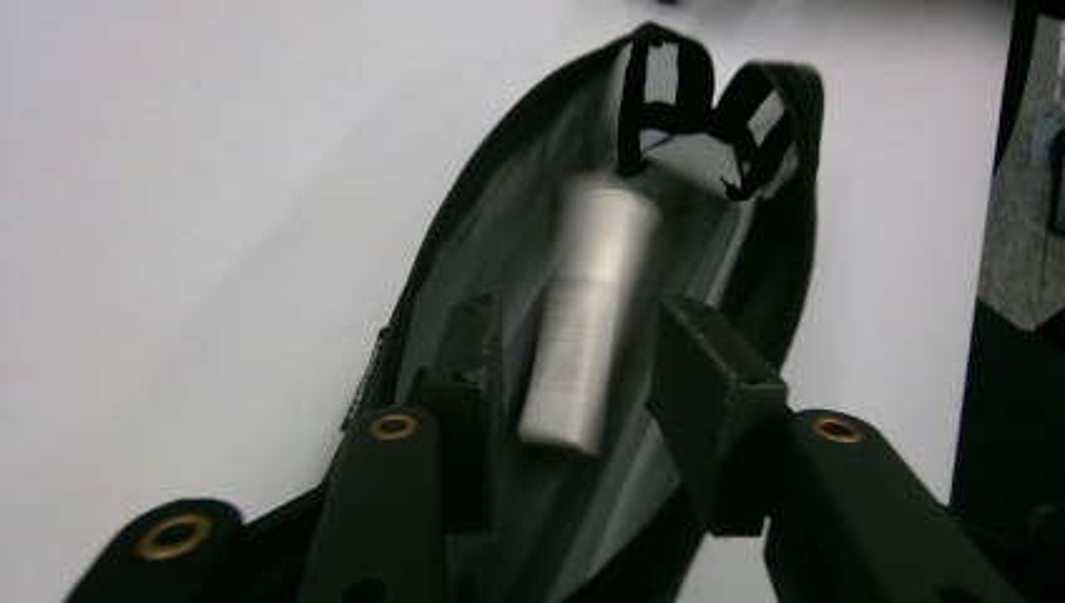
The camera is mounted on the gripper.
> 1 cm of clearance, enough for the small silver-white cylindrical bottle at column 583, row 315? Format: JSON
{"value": false}
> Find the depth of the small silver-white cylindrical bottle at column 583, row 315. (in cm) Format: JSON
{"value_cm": 18.7}
